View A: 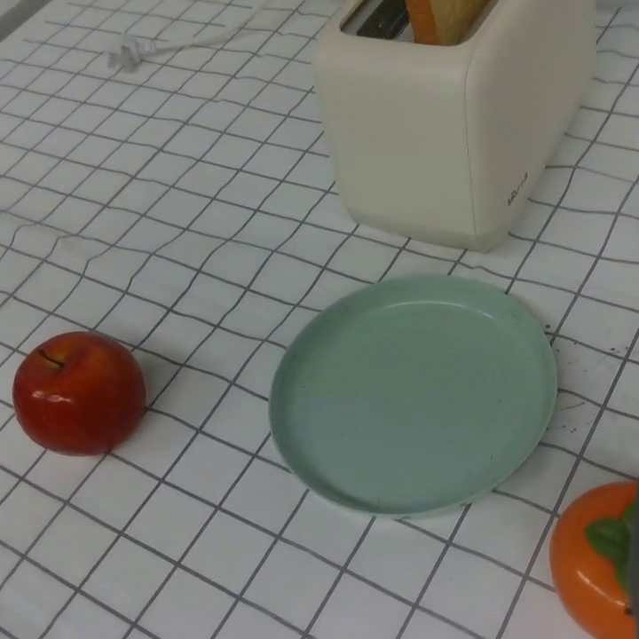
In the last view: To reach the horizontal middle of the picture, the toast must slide left.
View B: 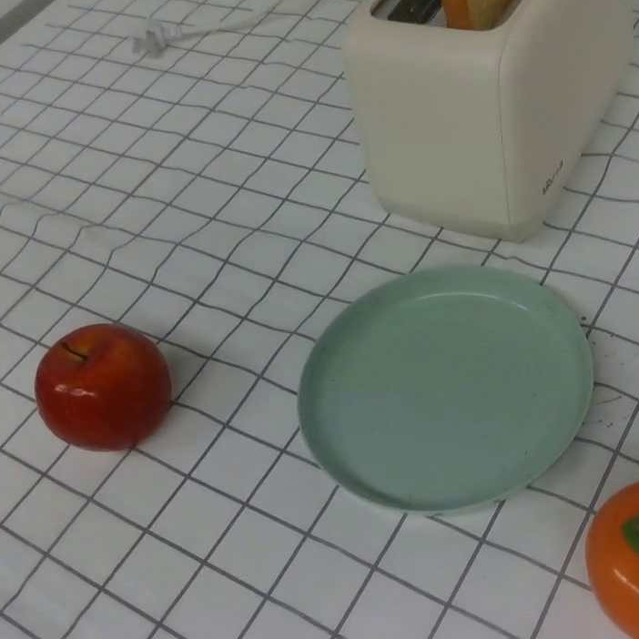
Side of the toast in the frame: right.
